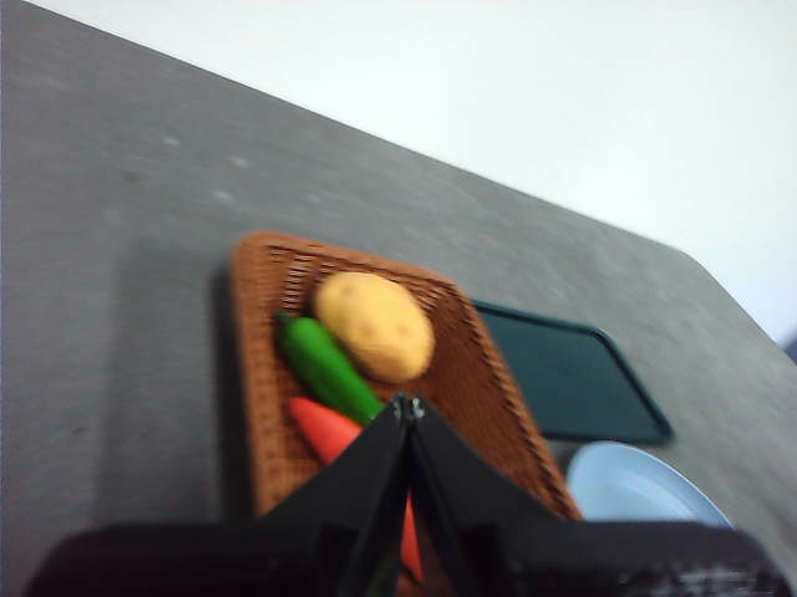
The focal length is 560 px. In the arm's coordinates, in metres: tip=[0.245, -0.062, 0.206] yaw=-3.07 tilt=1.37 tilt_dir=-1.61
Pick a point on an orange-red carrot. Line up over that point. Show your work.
Orange-red carrot: pixel (325, 429)
Spot straight below the gripper: below the image
Gap right in the image ≈ 0.028 m
Gap up in the image ≈ 0.149 m
Image right, in the arm's axes = (cos(yaw), sin(yaw)) = (cos(-3.07), sin(-3.07)) = (-0.997, -0.072)
Image up, in the arm's axes = (-sin(yaw), cos(yaw)) = (0.072, -0.997)
Move = gap right × image right + gap up × image up = 0.028 × (-0.997, -0.072) + 0.149 × (0.072, -0.997) = (-0.017, -0.151) m
Target = tip + move = (0.245, -0.062) + (-0.017, -0.151) = (0.228, -0.213) m
Distance to move = √((-0.017)² + (-0.151)²) = 0.152 m
Lined up before moving (within 0.02 m)? 0.152 ≥ 0.02, so no
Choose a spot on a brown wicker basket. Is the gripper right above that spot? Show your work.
Brown wicker basket: pixel (255, 374)
Spot straight below the gripper: below the image
Gap right in the image ≈ -0.023 m
Gap up in the image ≈ 0.137 m
Image right, in the arm's axes = (cos(yaw), sin(yaw)) = (cos(-3.07), sin(-3.07)) = (-0.997, -0.072)
Image up, in the arm's axes = (-sin(yaw), cos(yaw)) = (0.072, -0.997)
Move = gap right × image right + gap up × image up = -0.023 × (-0.997, -0.072) + 0.137 × (0.072, -0.997) = (0.033, -0.135) m
Target = tip + move = (0.245, -0.062) + (0.033, -0.135) = (0.278, -0.197) m
Distance to move = √(0.033² + (-0.135)²) = 0.139 m
Lined up (within 0.02 m)? 0.139 ≥ 0.02, so no
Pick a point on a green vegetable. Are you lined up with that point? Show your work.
Green vegetable: pixel (326, 366)
Spot straight below the gripper: below the image
Gap right in the image ≈ 0.020 m
Gap up in the image ≈ 0.194 m
Image right, in the arm's axes = (cos(yaw), sin(yaw)) = (cos(-3.07), sin(-3.07)) = (-0.997, -0.072)
Image up, in the arm's axes = (-sin(yaw), cos(yaw)) = (0.072, -0.997)
Move = gap right × image right + gap up × image up = 0.020 × (-0.997, -0.072) + 0.194 × (0.072, -0.997) = (-0.006, -0.195) m
Target = tip + move = (0.245, -0.062) + (-0.006, -0.195) = (0.239, -0.257) m
Distance to move = √((-0.006)² + (-0.195)²) = 0.195 m
Lined up (within 0.02 m)? 0.195 ≥ 0.02, so no
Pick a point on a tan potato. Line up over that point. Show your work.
Tan potato: pixel (375, 326)
Spot straight below the gripper: below the image
Gap right in the image ≈ 0.042 m
Gap up in the image ≈ 0.223 m
Image right, in the arm's axes = (cos(yaw), sin(yaw)) = (cos(-3.07), sin(-3.07)) = (-0.997, -0.072)
Image up, in the arm's axes = (-sin(yaw), cos(yaw)) = (0.072, -0.997)
Move = gap right × image right + gap up × image up = 0.042 × (-0.997, -0.072) + 0.223 × (0.072, -0.997) = (-0.026, -0.225) m
Target = tip + move = (0.245, -0.062) + (-0.026, -0.225) = (0.219, -0.287) m
Distance to move = √((-0.026)² + (-0.225)²) = 0.226 m
Lined up before moving (within 0.02 m)? 0.226 ≥ 0.02, so no
